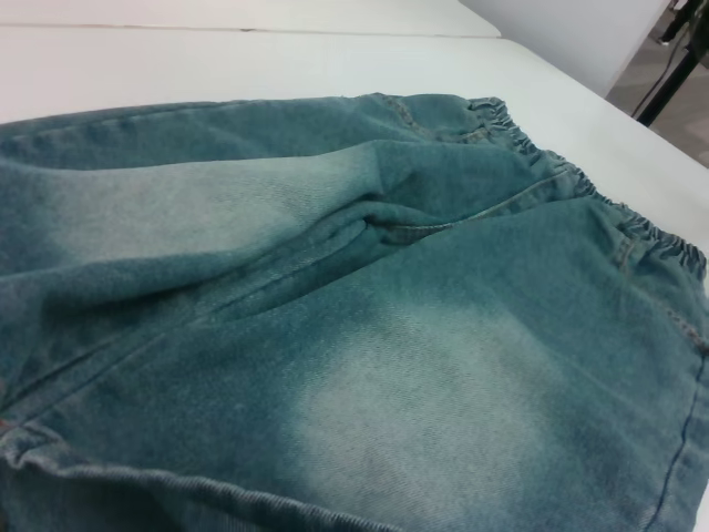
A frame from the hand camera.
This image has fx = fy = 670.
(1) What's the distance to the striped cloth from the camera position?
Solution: This image doesn't seem to have a striped cloth in it.
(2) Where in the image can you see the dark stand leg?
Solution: <667, 90>
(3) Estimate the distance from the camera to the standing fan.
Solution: I don't see any standing fan in this image.
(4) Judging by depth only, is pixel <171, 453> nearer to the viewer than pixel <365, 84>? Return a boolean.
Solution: true
